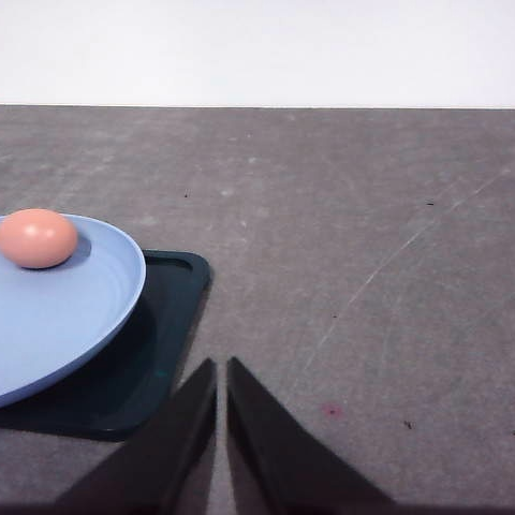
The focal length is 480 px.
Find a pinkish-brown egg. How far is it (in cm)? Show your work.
Position in the image: (37, 238)
Endpoints: (35, 208), (35, 267)
Span in the image = 267 − 208 = 59 px
Actual span ≈ 4.2 cm
Depth = focal length × actual span / span in the image = 480 × 4.2 / 59 = 34.2 cm
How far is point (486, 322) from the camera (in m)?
0.310
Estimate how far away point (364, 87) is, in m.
0.681
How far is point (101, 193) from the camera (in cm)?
48.9
